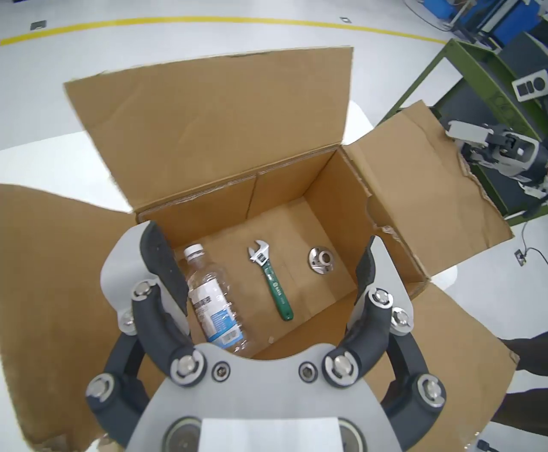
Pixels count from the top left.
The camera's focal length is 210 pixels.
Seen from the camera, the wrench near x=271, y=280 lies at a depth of 14.5 in.
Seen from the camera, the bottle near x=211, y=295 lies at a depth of 11.3 in.
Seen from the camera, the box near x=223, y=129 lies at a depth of 8.5 in.
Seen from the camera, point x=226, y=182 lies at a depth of 9.9 in.
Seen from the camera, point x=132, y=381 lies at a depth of 2.7 in.
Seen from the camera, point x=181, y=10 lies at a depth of 62.3 in.
